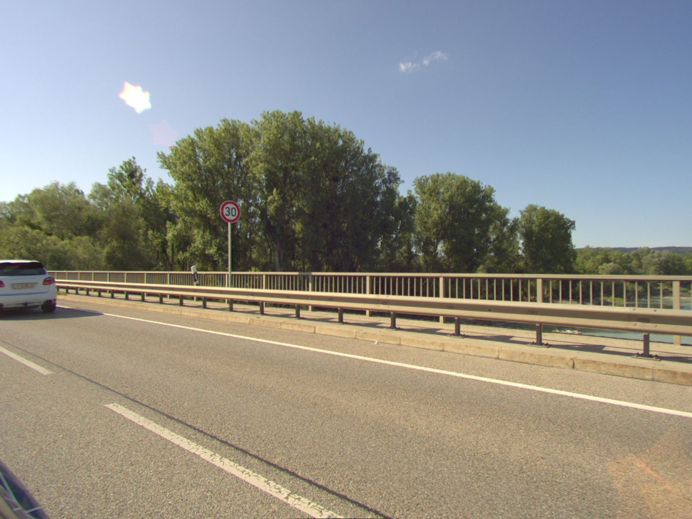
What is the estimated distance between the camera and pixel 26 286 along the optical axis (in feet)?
39.4

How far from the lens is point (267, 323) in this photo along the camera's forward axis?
964 cm

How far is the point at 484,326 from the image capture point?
835 cm

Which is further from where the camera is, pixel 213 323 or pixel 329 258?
pixel 329 258

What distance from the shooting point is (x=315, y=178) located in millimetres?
72837

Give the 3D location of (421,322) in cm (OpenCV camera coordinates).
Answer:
(156, 128, 904)

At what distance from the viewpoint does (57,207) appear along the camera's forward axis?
58307 millimetres

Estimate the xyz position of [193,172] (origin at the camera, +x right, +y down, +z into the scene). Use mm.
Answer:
(-26364, -14538, 74027)

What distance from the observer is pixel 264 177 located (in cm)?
6717

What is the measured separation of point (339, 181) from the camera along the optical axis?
7976 centimetres

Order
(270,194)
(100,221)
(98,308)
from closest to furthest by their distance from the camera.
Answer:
(98,308) < (100,221) < (270,194)

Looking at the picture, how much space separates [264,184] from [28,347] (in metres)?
64.5

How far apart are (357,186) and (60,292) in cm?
6321

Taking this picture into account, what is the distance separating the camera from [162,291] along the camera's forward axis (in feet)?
44.3

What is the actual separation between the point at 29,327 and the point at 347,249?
217ft

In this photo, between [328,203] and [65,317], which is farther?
[328,203]

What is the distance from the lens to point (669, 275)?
6398 mm

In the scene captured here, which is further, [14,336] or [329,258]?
[329,258]

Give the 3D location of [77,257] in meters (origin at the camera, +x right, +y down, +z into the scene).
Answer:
(-29.48, -0.18, 46.95)

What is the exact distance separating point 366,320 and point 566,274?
13.2 ft

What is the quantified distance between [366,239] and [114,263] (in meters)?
41.0

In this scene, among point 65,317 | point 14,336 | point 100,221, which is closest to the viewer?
point 14,336

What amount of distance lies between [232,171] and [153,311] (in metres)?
68.8
